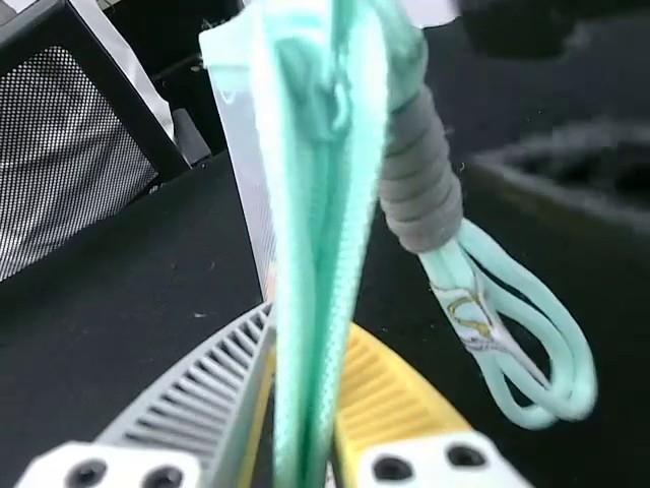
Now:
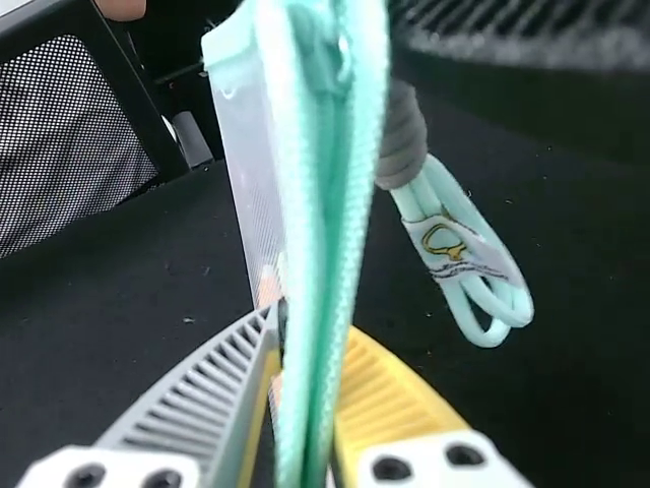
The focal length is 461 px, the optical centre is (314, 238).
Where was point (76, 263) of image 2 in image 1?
[85, 271]
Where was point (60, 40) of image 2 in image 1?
[47, 52]
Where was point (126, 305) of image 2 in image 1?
[137, 306]
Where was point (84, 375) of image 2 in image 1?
[104, 378]
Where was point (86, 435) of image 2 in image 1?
hidden
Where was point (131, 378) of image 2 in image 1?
[149, 376]
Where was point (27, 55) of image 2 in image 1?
[17, 70]
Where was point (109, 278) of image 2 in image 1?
[118, 281]
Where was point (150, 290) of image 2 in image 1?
[159, 289]
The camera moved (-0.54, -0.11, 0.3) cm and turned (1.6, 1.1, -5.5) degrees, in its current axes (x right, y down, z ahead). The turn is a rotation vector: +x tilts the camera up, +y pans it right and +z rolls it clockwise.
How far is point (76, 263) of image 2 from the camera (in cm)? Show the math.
In image 1: (85, 271)
Lens distortion: small
Corrected for the turn = (85, 271) rotated by (-1.6, -1.1, 5.5) degrees = (71, 262)
Shift in x = 71 - 76 = -5 px, too small to triangulate
Depth by eye ≈ 33.6 cm
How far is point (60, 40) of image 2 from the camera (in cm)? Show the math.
In image 1: (47, 52)
Lens distortion: small
Corrected for the turn = (47, 52) rotated by (-1.6, -1.1, 5.5) degrees = (57, 40)
Shift in x = 57 - 60 = -3 px, too small to triangulate
Depth by eye ≈ 49.0 cm
